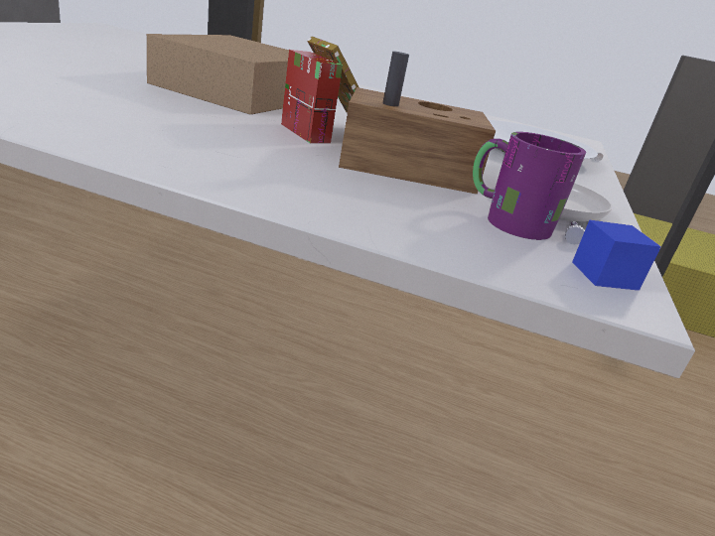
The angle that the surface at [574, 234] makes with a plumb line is 0°.
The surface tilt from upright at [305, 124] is 0°.
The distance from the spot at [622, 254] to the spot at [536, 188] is 100 mm.
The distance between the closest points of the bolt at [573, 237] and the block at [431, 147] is 113 mm.
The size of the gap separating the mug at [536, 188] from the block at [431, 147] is 39 mm.
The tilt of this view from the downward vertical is 62°.
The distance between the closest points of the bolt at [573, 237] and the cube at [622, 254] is 39 mm.
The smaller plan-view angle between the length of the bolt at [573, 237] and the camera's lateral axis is 72°.
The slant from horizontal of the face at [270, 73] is 90°.
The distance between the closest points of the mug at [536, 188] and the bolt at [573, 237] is 10 mm.
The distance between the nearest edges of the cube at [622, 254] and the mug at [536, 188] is 44 mm.
